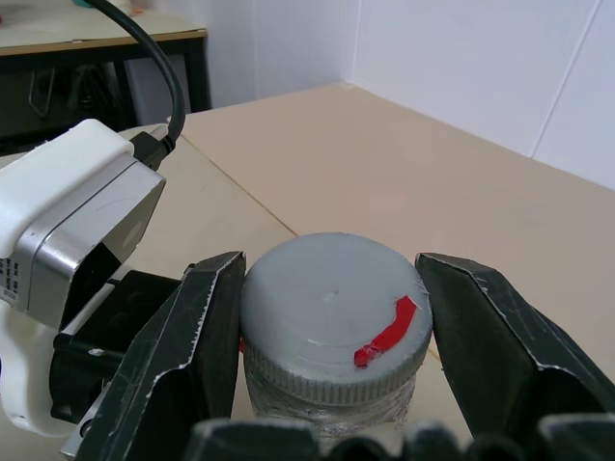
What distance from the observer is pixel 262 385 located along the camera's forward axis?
0.274 ft

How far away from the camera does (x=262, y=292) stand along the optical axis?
8.9cm

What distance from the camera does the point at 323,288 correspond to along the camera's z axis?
88mm

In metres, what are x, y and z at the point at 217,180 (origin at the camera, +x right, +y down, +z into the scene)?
(-0.117, -0.065, 0.497)

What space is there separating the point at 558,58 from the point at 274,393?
62.3 cm

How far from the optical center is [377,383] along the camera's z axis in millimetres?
73

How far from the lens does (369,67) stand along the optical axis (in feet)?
2.524

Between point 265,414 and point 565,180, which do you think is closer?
point 265,414

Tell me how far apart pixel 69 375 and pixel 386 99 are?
78.0cm

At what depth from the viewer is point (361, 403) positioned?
7.6cm

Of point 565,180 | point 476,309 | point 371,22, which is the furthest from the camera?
point 371,22

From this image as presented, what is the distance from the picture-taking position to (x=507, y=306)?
67 mm

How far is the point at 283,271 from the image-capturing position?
9.4cm

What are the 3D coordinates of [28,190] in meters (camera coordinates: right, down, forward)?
(-0.065, -0.009, 0.087)

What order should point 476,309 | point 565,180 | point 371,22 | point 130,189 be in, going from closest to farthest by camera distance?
point 476,309 → point 130,189 → point 565,180 → point 371,22

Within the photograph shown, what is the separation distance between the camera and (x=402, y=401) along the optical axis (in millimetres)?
86

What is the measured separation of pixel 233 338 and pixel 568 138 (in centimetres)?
62.6

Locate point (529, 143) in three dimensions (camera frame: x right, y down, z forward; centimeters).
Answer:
(34.4, -13.5, 58.8)

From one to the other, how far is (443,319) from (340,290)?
2.4cm

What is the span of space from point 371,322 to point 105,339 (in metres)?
0.089

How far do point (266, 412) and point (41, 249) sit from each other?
0.208ft

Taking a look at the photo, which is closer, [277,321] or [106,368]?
[277,321]

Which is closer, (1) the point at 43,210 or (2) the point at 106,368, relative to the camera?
(1) the point at 43,210
